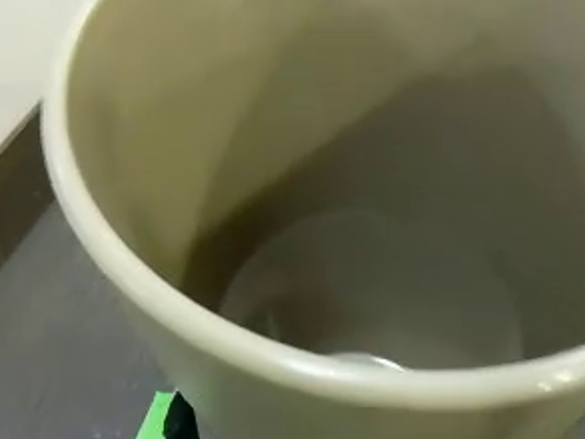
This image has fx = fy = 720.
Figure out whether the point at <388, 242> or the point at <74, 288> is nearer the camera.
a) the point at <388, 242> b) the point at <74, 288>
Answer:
a)
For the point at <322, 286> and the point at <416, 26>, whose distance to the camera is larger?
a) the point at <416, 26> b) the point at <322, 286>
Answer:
b)
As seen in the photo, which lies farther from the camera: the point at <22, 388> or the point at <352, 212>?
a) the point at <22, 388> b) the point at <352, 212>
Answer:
a)
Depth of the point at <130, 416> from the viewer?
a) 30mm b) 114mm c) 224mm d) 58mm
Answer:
c)
